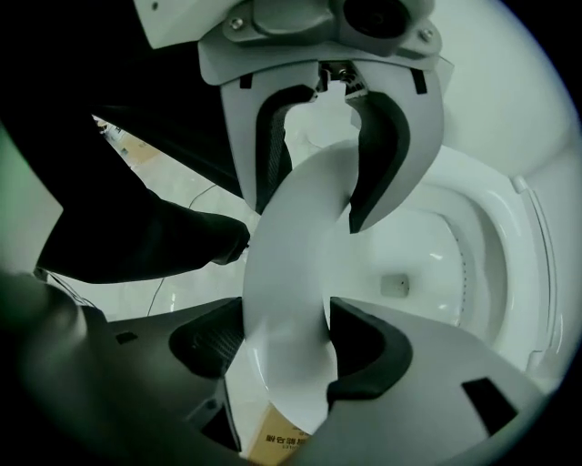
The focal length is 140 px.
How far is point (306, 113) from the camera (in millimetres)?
630

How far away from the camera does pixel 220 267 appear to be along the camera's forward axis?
22.52 inches

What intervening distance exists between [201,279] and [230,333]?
0.643 m

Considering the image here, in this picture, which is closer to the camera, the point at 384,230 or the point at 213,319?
the point at 213,319

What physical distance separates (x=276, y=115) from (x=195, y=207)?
2.736 feet

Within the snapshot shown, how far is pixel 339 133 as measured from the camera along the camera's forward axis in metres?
0.610

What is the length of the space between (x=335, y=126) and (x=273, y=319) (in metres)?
0.825

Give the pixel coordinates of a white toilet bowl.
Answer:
[436, 264]

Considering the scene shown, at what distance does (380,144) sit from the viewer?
0.068 m

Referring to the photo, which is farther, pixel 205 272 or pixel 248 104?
pixel 205 272

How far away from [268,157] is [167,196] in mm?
1099

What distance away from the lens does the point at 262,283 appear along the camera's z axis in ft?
0.264

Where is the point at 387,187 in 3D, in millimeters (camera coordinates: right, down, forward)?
(58, -26, 69)

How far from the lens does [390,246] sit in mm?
395

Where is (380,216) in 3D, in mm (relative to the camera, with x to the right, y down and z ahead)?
(63, -10, 86)

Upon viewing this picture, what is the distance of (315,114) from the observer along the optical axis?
1.998 feet

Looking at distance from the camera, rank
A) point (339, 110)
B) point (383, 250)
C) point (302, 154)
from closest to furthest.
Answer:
1. point (383, 250)
2. point (339, 110)
3. point (302, 154)

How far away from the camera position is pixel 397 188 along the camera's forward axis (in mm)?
69
